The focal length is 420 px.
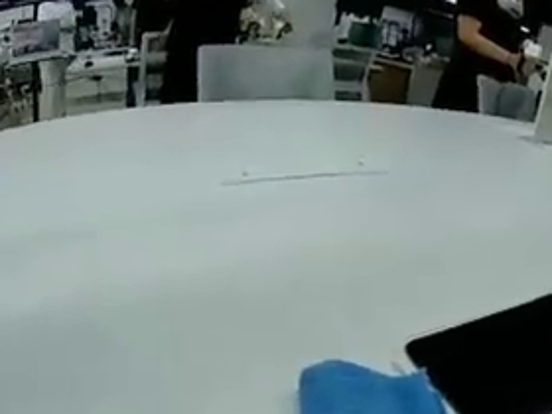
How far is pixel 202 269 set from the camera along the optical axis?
0.37 meters

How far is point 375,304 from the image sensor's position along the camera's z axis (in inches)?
13.14

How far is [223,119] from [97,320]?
734 millimetres

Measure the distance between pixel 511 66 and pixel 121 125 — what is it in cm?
163.8

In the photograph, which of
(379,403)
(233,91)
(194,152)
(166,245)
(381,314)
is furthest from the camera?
(233,91)

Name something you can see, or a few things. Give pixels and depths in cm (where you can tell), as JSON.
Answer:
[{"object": "dark rectangular mirror", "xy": [541, 379]}, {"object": "white round table", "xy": [180, 286], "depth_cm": 34.8}]

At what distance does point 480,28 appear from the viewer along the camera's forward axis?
163.4 cm

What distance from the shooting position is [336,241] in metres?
0.43

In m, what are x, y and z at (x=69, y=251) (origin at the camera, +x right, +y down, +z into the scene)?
(-0.219, 0.036, 0.404)

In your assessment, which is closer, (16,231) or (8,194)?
(16,231)

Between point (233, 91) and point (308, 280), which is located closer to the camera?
point (308, 280)

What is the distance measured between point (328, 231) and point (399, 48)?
4586 mm

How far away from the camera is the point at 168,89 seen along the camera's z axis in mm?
2541

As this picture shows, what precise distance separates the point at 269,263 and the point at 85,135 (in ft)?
2.23

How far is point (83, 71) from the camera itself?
2.73 metres

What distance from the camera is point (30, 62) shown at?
2692 millimetres

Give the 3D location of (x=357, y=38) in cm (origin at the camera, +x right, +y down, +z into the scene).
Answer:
(72.1, -166.3, 377.6)

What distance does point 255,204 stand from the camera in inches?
20.27
